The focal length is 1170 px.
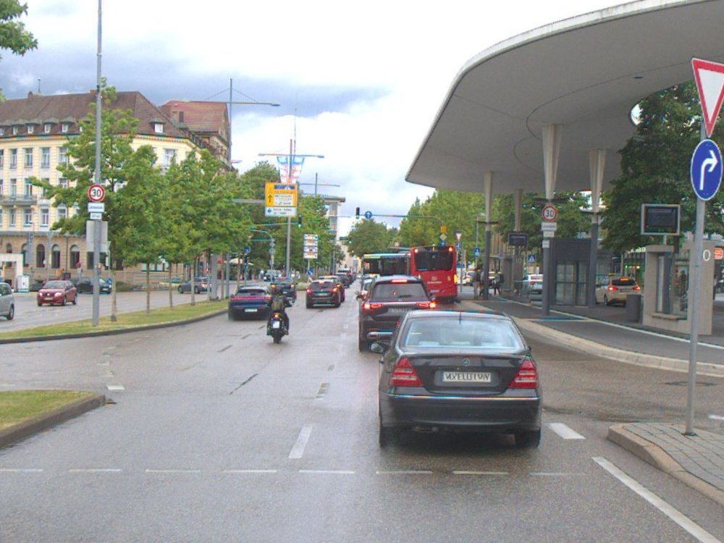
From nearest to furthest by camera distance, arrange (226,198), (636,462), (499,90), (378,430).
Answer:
(636,462)
(378,430)
(499,90)
(226,198)

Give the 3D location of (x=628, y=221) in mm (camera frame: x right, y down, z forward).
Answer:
(9380, -1652, 41433)

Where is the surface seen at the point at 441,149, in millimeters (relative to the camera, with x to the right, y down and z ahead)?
(4132, -6041, 61355)

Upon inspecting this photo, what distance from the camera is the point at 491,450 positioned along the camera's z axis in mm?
11493

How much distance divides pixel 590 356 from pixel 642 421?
12.2 meters

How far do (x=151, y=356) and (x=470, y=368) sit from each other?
16.5 m

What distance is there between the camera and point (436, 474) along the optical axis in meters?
10.1

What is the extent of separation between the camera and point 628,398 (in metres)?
16.8

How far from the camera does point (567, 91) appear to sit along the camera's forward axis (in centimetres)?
3832

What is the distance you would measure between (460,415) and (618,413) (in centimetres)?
462

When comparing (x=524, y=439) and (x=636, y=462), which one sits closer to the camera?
(x=636, y=462)

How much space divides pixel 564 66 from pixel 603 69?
118 centimetres

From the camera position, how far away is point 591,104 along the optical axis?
137 ft

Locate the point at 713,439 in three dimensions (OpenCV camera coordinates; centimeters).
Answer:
(350, 160, 1163)

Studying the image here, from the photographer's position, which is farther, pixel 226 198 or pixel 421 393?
pixel 226 198

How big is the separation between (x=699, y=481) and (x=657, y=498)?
3.04 ft

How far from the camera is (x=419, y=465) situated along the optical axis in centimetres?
1058

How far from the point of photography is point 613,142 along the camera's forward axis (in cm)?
5386

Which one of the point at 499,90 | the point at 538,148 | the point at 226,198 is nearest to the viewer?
the point at 499,90

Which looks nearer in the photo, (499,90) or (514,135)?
(499,90)

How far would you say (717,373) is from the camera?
20655 mm

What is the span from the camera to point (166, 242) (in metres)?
49.9

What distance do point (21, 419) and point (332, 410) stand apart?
13.1 ft
